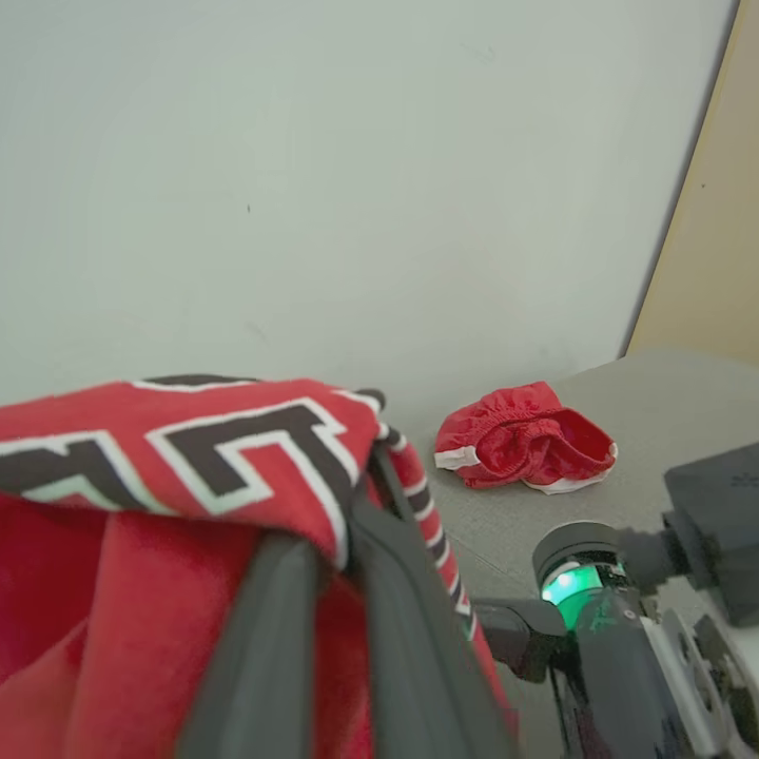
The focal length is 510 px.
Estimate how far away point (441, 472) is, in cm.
59.1
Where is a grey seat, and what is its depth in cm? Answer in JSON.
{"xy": [703, 400], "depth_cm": 78.1}
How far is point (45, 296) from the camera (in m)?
0.534
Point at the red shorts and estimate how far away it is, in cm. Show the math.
Location: (524, 438)
Edge pixels: (438, 433), (611, 438)
Apparent size = sqrt((611 - 438)^2 + (438 - 433)^2) = 173 px
Actual size: about 18.2 cm
Distance = focal length * actual size / apparent size = 510 * 18.2 / 173 = 53.7 cm
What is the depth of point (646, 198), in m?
1.357
